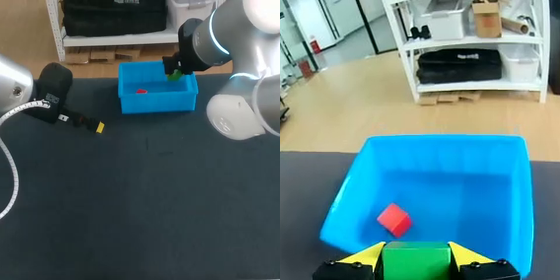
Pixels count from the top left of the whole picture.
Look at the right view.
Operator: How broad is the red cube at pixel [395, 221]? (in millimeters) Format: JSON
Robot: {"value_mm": 40}
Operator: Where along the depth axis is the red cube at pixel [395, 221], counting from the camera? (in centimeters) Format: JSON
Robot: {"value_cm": 25.5}
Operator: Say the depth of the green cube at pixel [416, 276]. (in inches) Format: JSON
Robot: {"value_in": 3.5}
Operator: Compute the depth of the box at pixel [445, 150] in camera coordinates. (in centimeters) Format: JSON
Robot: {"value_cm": 28.5}
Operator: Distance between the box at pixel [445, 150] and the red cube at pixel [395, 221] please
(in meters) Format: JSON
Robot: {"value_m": 0.116}
